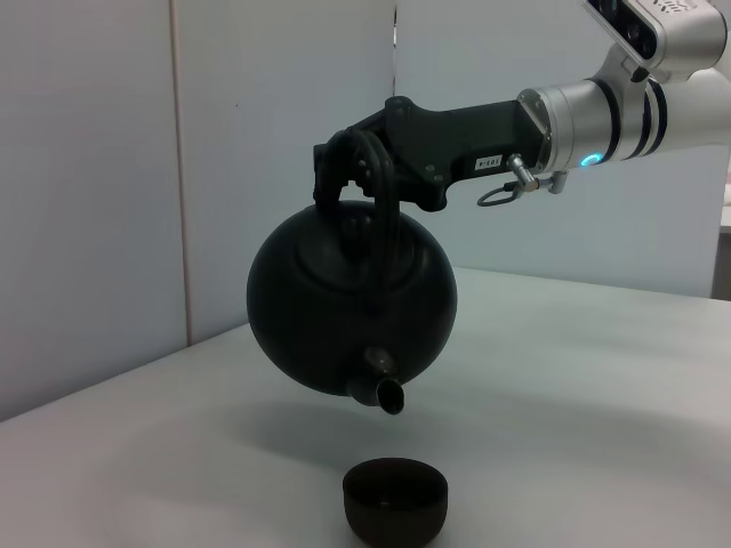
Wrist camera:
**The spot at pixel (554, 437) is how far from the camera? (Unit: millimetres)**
approximately 448 mm

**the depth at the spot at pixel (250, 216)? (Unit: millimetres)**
approximately 677 mm

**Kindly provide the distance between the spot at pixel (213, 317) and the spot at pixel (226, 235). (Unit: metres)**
approximately 0.078 m

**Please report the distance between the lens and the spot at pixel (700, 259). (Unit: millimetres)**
approximately 795 mm

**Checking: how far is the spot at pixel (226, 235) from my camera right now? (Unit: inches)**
approximately 25.6 in

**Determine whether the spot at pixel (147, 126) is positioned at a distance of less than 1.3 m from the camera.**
yes

